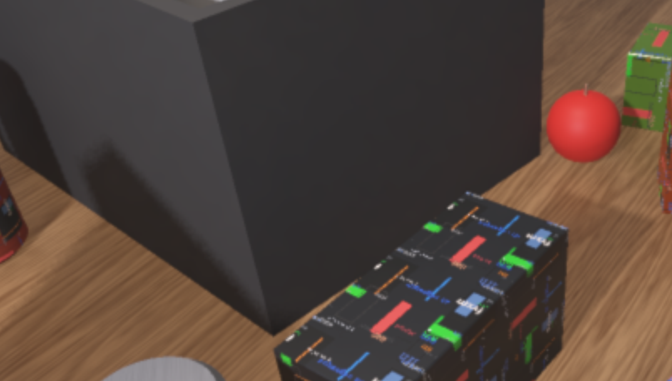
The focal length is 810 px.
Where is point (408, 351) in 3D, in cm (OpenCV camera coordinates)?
(3.5, 7.8, 38.5)

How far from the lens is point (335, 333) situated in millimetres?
404

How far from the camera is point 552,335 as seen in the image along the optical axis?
48.2 cm

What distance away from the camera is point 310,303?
0.567 meters

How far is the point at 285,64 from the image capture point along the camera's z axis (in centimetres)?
48.4

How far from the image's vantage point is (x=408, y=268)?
43.9cm

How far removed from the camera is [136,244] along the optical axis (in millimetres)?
667

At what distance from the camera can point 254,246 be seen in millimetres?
515

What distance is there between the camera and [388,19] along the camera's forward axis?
0.526 metres

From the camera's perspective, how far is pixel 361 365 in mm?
382

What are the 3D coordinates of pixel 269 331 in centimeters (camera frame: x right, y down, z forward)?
(-4.4, 9.6, 55.5)
